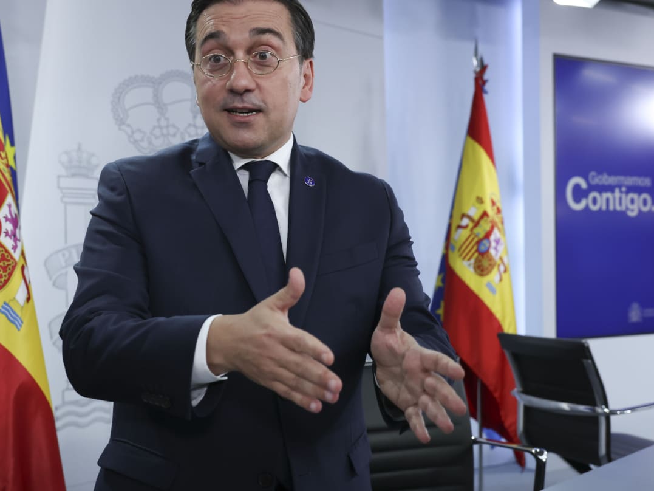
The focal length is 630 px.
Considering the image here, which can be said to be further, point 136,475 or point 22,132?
point 22,132

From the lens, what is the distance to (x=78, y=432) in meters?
3.07

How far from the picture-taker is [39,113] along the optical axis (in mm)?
2996

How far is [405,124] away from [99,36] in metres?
2.12

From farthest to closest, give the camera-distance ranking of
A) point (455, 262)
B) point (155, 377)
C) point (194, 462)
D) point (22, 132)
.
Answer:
point (455, 262), point (22, 132), point (194, 462), point (155, 377)

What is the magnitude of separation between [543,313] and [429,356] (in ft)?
12.6

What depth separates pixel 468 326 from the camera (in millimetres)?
3837

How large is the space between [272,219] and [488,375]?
2.92 meters

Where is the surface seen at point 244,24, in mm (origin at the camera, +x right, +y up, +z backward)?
(-162, 433, -1232)

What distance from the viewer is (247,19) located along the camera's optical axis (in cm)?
123

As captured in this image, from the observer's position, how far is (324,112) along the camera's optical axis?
154 inches

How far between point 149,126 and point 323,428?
251 cm

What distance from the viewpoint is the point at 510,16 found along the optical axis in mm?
4824

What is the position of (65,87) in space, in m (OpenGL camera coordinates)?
(-1.29, 0.78, -3.06)

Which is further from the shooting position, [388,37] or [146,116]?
[388,37]

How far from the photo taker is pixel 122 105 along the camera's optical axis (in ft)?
10.6

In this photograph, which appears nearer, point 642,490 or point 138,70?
point 642,490

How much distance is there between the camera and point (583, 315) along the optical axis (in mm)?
4750

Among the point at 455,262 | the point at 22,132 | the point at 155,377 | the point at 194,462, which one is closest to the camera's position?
the point at 155,377

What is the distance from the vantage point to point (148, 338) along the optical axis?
0.96 metres

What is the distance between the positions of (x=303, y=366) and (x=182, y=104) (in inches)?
112

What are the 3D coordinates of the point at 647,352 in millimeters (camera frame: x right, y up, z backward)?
(2455, -820, -5010)

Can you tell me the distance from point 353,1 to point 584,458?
2883mm
